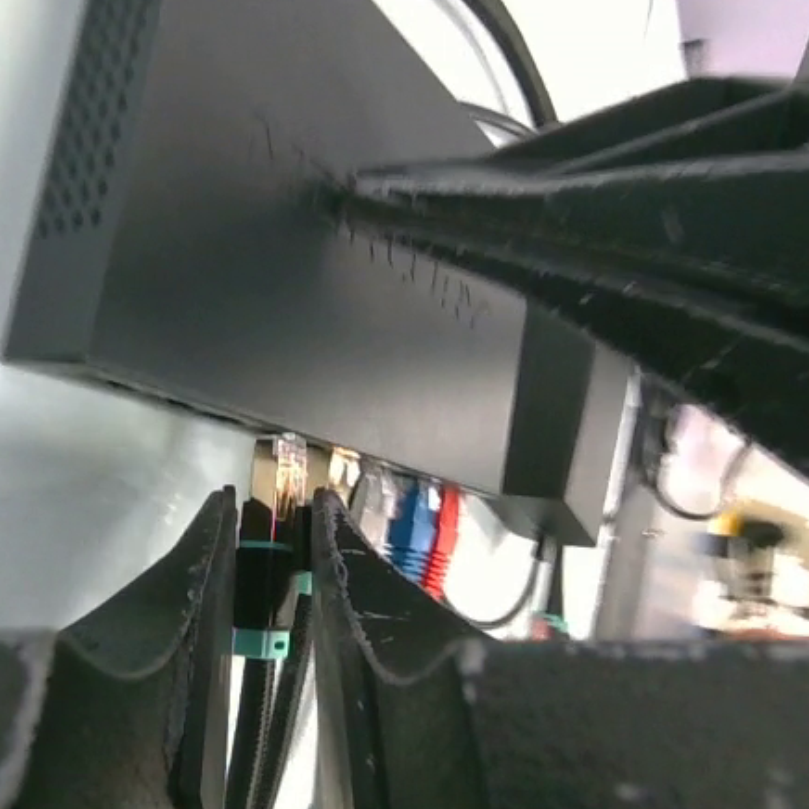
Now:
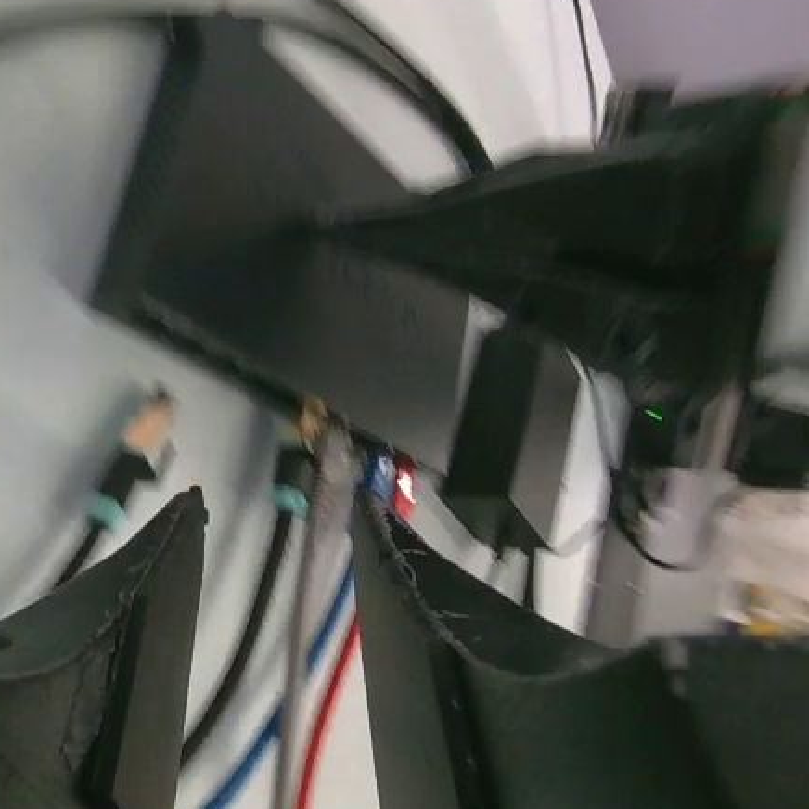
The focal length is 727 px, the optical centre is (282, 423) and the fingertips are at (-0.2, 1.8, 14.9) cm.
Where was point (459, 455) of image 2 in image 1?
[511, 458]
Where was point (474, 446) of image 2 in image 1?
[526, 444]
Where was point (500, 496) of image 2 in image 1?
[552, 498]
